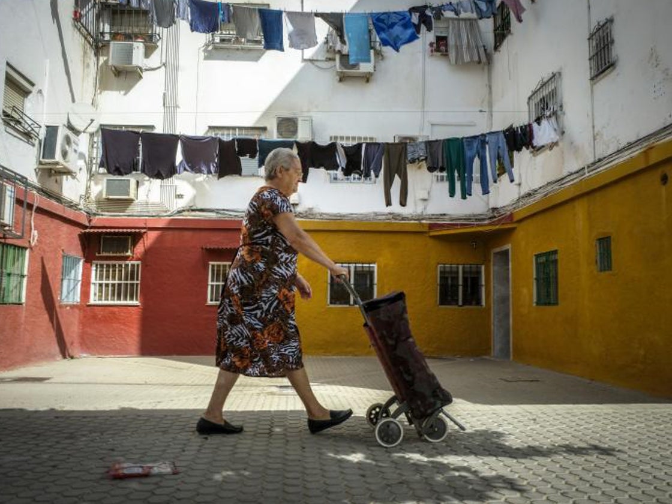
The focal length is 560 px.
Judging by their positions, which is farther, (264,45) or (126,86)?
(126,86)

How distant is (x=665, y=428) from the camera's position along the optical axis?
13.8ft

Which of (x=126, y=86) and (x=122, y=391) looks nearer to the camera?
(x=122, y=391)

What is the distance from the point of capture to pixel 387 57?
1373 cm

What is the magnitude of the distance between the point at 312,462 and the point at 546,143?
859 cm

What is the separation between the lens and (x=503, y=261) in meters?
13.3

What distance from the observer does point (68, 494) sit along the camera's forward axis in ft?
8.25

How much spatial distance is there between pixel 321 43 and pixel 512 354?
8.52m

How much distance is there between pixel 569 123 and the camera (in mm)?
9770

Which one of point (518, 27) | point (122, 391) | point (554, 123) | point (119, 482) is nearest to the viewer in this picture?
point (119, 482)

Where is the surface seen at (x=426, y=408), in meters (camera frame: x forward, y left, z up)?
(3.48, -0.56, -0.97)

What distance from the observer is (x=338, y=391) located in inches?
275

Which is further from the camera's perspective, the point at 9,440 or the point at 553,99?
the point at 553,99

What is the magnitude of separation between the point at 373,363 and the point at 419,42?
26.1ft

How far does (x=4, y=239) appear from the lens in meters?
9.14

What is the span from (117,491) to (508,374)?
7.97 m

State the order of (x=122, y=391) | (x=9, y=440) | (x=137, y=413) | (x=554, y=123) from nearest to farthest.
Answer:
(x=9, y=440) → (x=137, y=413) → (x=122, y=391) → (x=554, y=123)

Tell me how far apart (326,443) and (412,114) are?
1122cm

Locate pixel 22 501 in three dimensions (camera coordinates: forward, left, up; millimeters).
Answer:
(2416, 1358, -1083)

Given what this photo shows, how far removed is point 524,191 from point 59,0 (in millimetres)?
10330

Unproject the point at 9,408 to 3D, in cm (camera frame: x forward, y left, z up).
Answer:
(514, 301, -144)

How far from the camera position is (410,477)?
2882 millimetres

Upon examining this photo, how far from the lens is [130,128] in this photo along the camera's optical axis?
1319 cm
